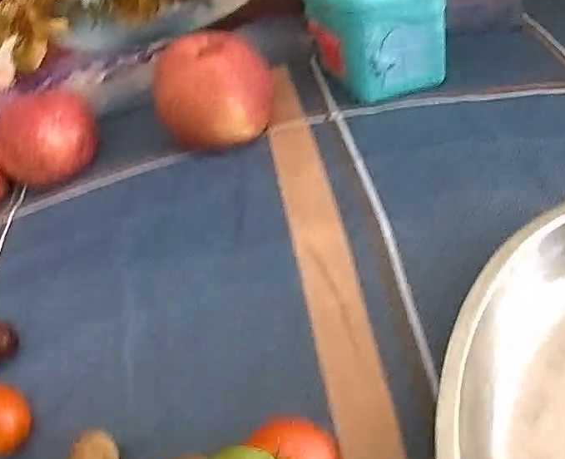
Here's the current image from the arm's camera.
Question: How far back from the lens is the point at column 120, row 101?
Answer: 0.382 m

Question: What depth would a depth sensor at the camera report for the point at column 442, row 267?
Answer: 0.228 m

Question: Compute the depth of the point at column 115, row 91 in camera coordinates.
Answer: 0.377 m

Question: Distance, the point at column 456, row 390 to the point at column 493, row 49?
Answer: 0.293 m

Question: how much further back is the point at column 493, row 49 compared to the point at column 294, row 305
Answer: 0.124 m

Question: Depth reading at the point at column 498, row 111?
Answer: 0.300 m

